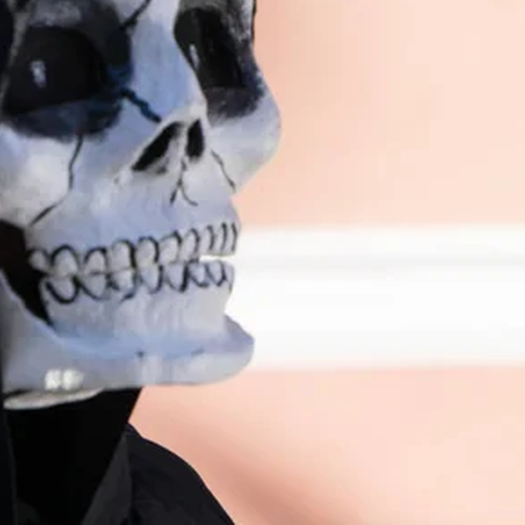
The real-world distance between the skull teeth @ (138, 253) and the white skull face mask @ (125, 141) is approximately 48 millimetres.
